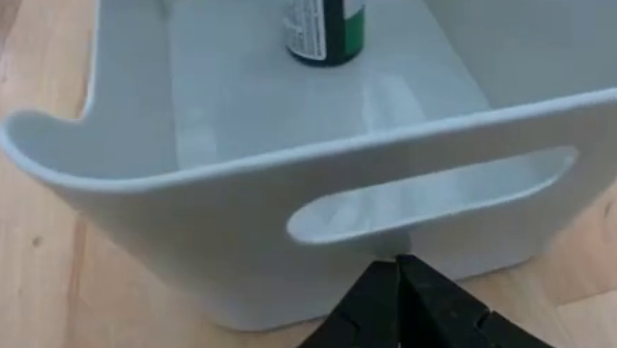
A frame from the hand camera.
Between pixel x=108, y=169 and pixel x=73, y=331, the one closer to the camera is pixel x=108, y=169.
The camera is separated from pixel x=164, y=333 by thirteen centimetres.
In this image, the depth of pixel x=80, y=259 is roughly fifteen centimetres.
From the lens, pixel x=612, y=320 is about twelve centimetres away.
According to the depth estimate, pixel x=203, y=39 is twenty-two centimetres from the camera.
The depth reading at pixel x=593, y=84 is twelve centimetres.
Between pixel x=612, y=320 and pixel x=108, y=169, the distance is fourteen centimetres.
